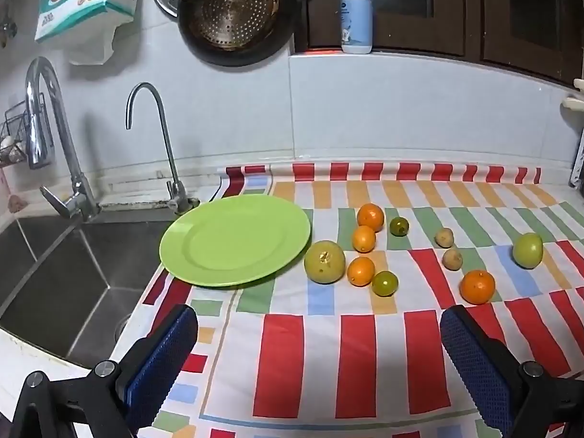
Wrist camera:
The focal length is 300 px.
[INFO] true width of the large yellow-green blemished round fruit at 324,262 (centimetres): 4.7
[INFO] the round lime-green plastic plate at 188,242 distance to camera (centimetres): 40.8
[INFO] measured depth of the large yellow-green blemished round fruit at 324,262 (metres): 0.322
